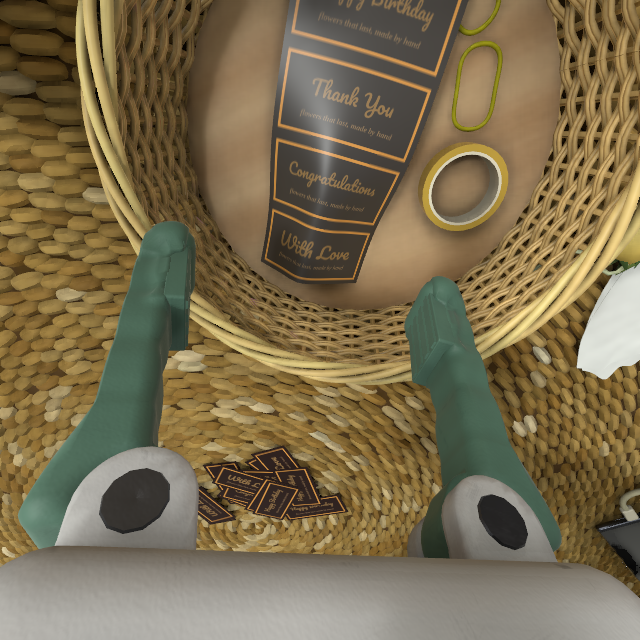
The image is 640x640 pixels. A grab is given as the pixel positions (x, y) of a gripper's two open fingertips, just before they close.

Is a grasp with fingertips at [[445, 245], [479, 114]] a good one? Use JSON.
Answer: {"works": true}

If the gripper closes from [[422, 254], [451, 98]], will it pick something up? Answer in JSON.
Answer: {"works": true}

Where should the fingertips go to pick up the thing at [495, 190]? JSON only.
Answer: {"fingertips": [[419, 235], [506, 127]]}

